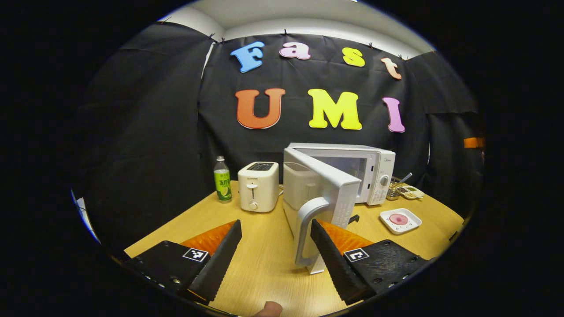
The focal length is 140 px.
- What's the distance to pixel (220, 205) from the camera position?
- 0.474 m
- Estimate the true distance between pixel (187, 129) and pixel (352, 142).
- 1.028 m
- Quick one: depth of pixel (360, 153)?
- 0.436 m
